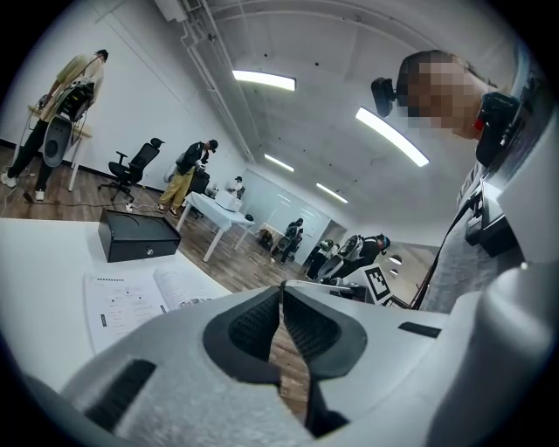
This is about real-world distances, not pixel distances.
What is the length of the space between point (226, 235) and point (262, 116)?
3.837 m

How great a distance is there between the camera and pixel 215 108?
9.206 ft

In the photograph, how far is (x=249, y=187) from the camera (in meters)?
5.464

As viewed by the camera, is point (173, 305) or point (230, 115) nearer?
point (173, 305)

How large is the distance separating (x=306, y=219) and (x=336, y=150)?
270.6 cm

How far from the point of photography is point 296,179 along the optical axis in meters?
5.293

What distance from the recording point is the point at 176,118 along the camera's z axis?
2096 millimetres

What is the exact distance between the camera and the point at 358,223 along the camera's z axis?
16.285ft

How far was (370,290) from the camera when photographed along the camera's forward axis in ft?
0.538

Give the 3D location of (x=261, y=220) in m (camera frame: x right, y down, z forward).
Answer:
(-0.715, -0.034, 5.261)

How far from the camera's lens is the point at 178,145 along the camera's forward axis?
101.13 inches

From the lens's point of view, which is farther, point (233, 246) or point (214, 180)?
point (214, 180)

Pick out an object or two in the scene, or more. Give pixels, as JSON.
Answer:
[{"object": "open book", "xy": [140, 297]}]

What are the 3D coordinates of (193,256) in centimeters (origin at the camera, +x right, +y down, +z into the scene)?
(-123.4, 50.4, 167.2)

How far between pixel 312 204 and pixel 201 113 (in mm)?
4745

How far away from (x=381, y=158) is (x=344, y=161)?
1179 mm

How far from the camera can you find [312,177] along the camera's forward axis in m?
5.218

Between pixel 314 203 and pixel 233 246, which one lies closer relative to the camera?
pixel 233 246
